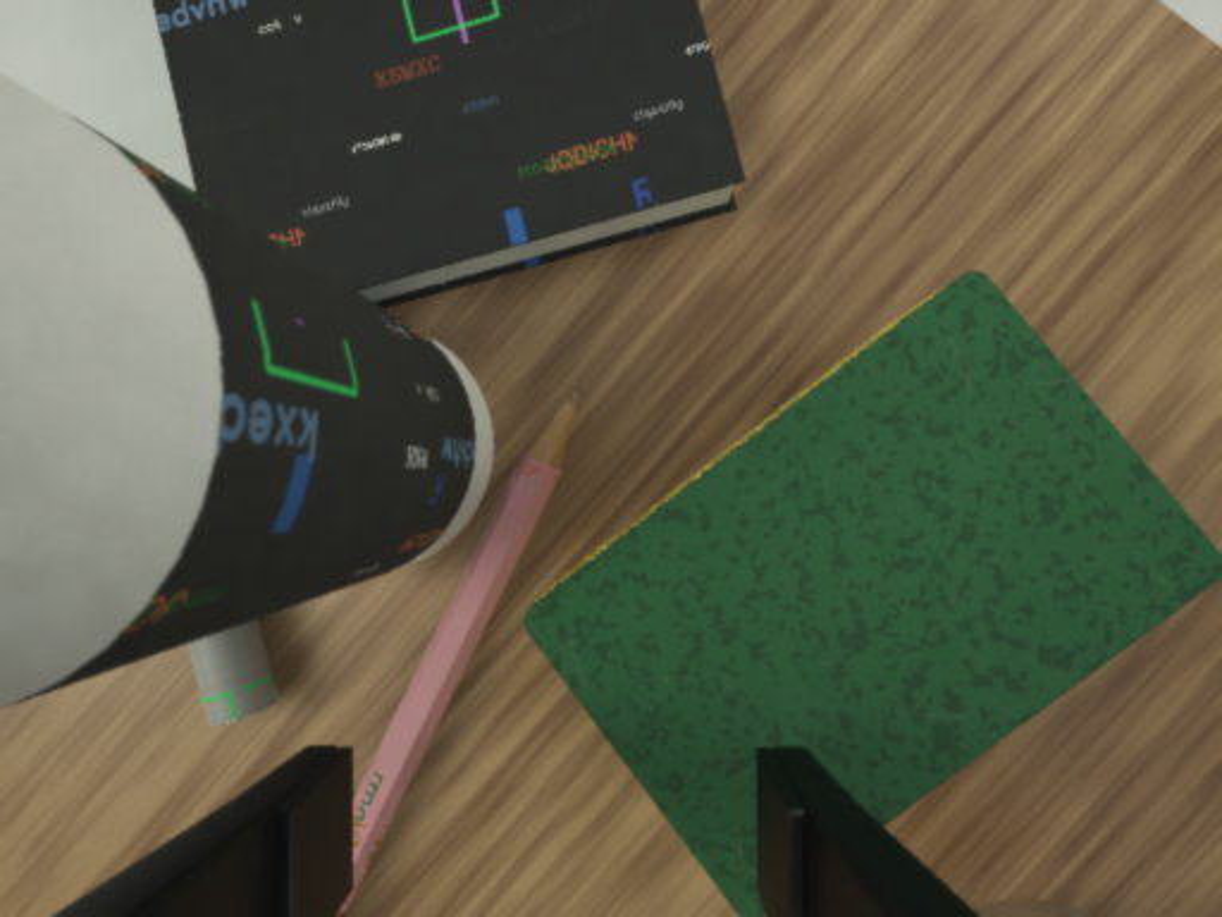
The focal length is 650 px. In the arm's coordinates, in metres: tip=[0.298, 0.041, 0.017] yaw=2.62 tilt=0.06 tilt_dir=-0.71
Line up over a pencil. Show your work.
Pencil: at (457, 638)
Going straight down, the gripper lands at: (587, 708)
Offset right in the image ~ -0.027 m
Offset up in the image ~ 0.018 m
Image right, in the arm's axes = (cos(yaw), sin(yaw)) = (cos(2.62), sin(2.62)) = (-0.867, 0.498)
Image up, in the arm's axes = (-sin(yaw), cos(yaw)) = (-0.498, -0.867)
Move = offset right * image right + offset up * image up = -0.027 * (-0.867, 0.498) + 0.018 * (-0.498, -0.867) = (0.014, -0.029) m
Target = tip + move = (0.298, 0.041) + (0.014, -0.029) = (0.312, 0.012) m
Length of the move = sqrt(0.014**2 + (-0.029)**2) = 0.032 m
Lined up to begin with (within 0.02 m)? 0.032 >= 0.02, so no
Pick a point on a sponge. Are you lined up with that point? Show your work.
Sponge: at (872, 579)
Going straight down, the gripper lands at: (587, 708)
Offset right in the image ~ 0.054 m
Offset up in the image ~ 0.036 m
Image right, in the arm's axes = (cos(yaw), sin(yaw)) = (cos(2.62), sin(2.62)) = (-0.867, 0.498)
Image up, in the arm's axes = (-sin(yaw), cos(yaw)) = (-0.498, -0.867)
Move = offset right * image right + offset up * image up = 0.054 * (-0.867, 0.498) + 0.036 * (-0.498, -0.867) = (-0.065, -0.004) m
Target = tip + move = (0.298, 0.041) + (-0.065, -0.004) = (0.233, 0.037) m
Length of the move = sqrt((-0.065)**2 + (-0.004)**2) = 0.065 m
Lined up (within 0.02 m)? 0.065 >= 0.02, so no
